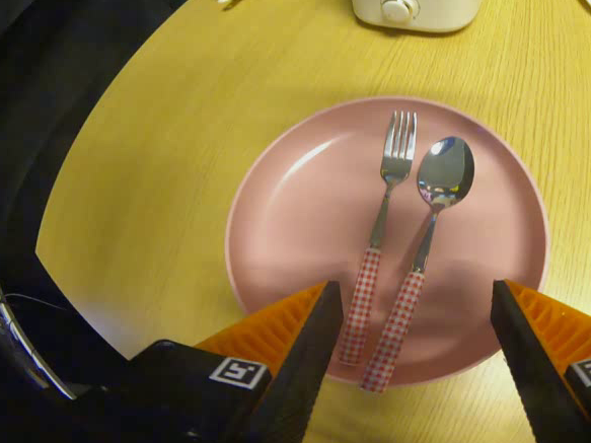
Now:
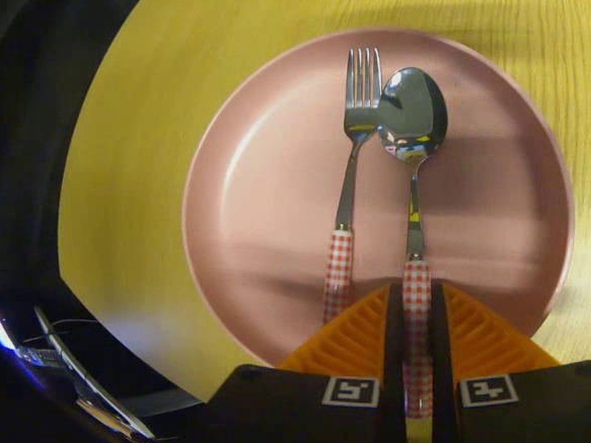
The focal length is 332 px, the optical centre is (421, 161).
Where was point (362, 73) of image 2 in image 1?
[401, 130]
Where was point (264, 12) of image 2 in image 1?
[310, 59]
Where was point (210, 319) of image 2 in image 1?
[218, 318]
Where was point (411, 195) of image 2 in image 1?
[430, 229]
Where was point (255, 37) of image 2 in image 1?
[301, 80]
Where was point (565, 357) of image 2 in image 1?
hidden
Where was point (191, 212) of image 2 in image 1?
[230, 219]
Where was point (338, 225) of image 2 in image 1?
[371, 244]
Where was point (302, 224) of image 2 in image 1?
[331, 242]
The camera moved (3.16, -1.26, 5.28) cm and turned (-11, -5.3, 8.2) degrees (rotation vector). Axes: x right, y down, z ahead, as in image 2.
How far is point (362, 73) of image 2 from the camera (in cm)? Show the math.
Same point in image 1: (401, 130)
Lens distortion: too large to triangulate
Estimated depth ≈ 17.6 cm
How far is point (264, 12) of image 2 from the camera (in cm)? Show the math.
Same point in image 1: (310, 59)
Lens distortion: too large to triangulate
Estimated depth ≈ 23.1 cm
